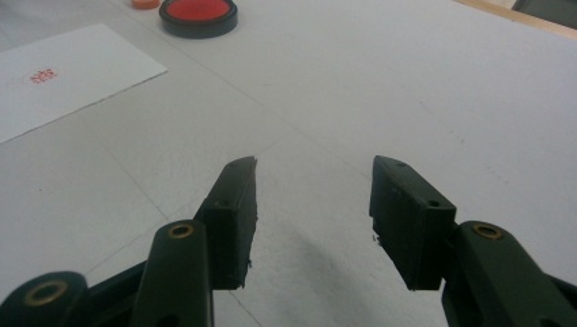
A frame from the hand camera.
is the camera less than 30 cm away from the point at 272,290
(Y/N) Y.
From the camera, how far is the point at 138,179? Approximately 15.6 cm.
Which is closer to the camera if you compare the point at 244,127 and the point at 211,222? The point at 211,222.
How far is the point at 549,97 from where the picture was taken? Approximately 22.4 cm.
